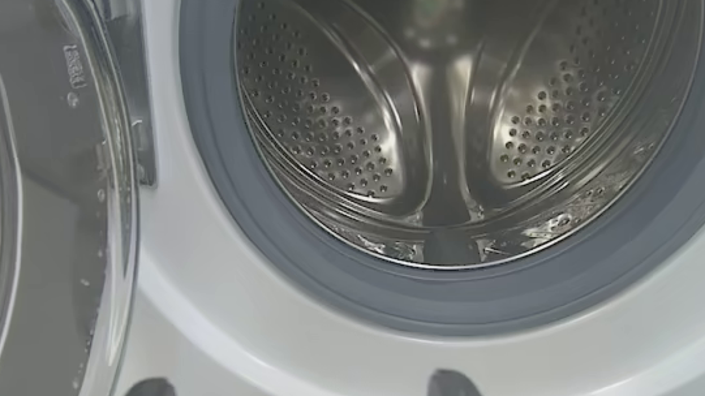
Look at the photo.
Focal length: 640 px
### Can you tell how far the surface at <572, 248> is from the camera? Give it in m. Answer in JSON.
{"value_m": 0.420}

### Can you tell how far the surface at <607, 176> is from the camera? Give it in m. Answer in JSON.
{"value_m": 0.415}

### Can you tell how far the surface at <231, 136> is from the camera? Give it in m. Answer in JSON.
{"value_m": 0.382}

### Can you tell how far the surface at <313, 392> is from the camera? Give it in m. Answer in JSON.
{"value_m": 0.451}

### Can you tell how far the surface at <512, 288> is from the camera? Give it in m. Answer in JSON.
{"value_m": 0.425}

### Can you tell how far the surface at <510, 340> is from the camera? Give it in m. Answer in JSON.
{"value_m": 0.435}

